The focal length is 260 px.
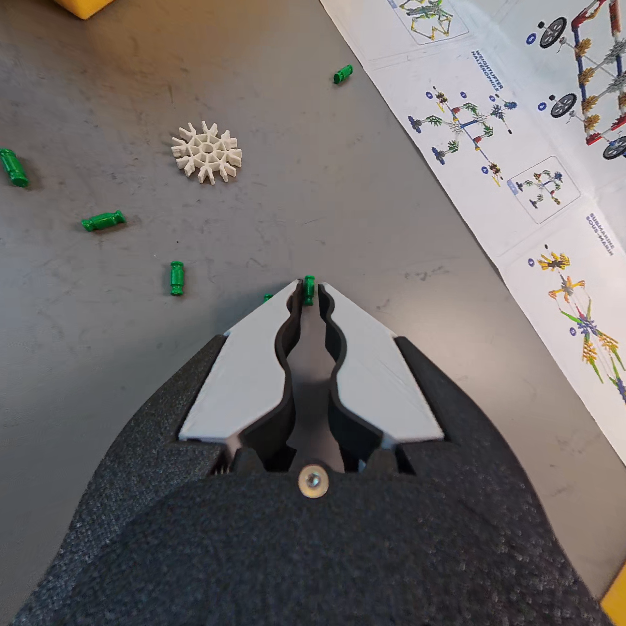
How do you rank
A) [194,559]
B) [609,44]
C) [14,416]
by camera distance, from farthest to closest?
[609,44] → [14,416] → [194,559]

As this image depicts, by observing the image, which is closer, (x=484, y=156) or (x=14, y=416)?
(x=14, y=416)

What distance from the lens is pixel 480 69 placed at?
9.56 inches

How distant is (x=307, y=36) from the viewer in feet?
0.656

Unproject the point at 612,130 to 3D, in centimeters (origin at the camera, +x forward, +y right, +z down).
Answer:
(22.4, 25.6, -15.5)

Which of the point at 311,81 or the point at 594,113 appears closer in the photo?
the point at 311,81

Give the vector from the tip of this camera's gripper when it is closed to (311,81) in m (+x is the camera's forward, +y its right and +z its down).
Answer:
(0.039, -0.001, -0.154)

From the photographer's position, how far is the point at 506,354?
0.183m

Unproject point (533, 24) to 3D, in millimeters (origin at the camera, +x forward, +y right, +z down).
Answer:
(227, 191, -250)

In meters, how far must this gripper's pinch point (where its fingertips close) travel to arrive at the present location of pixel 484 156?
0.197

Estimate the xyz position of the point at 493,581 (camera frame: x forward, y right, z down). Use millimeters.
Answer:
(40, 28, 41)

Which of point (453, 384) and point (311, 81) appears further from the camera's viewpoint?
point (311, 81)

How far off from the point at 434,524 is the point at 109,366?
0.141m

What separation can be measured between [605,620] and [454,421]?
3.5 centimetres

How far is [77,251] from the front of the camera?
0.427 feet

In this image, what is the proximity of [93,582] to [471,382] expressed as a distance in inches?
7.47

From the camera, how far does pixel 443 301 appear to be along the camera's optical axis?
180 millimetres

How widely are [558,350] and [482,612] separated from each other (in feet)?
0.735

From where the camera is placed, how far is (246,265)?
0.151 m

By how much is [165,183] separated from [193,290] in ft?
0.214

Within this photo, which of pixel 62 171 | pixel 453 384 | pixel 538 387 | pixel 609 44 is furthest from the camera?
pixel 609 44

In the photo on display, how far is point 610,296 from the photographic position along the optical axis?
0.724 feet

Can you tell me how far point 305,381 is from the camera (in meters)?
0.145

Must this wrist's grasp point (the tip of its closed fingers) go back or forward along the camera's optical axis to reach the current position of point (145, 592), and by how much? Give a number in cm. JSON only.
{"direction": "back", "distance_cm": 11.4}

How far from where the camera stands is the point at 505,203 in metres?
0.215

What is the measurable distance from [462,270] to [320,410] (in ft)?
0.466

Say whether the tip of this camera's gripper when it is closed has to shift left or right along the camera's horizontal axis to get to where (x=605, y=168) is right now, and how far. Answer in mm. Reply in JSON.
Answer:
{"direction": "right", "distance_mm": 260}
